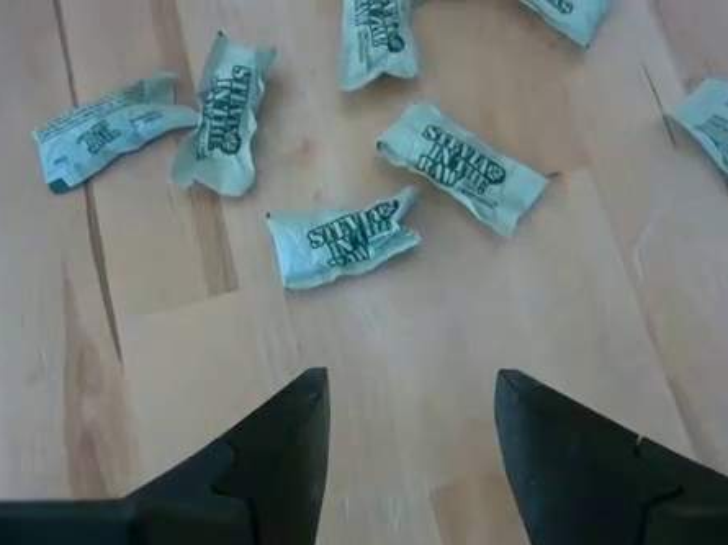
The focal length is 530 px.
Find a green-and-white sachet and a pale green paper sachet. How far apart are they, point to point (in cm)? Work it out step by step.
Green-and-white sachet: pixel (215, 156), depth ≈ 18.5 cm
Pale green paper sachet: pixel (429, 146), depth ≈ 18.1 cm
Offset across the image ≈ 7.4 cm
Depth offset = 18.5 − 18.1 = 0.4 cm
Distance = √(offset across the image² + depth offset²) = √(7.4² + 0.4²) = 7.4 cm
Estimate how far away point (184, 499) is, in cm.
5.7
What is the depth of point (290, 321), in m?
0.178
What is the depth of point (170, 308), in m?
0.179
